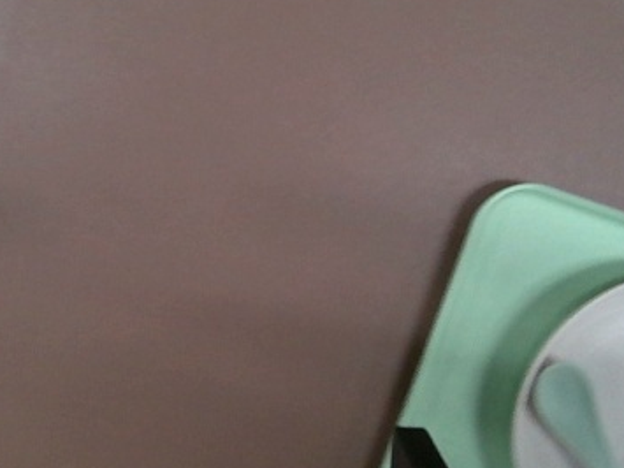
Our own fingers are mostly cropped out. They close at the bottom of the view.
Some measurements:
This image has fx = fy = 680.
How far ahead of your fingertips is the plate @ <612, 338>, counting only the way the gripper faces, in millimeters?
roughly 259 mm
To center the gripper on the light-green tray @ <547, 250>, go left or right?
right
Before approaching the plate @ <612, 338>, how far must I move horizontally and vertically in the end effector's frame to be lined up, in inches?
9.8 in right / 1.7 in down
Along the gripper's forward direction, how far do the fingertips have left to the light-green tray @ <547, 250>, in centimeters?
roughly 26.1 cm
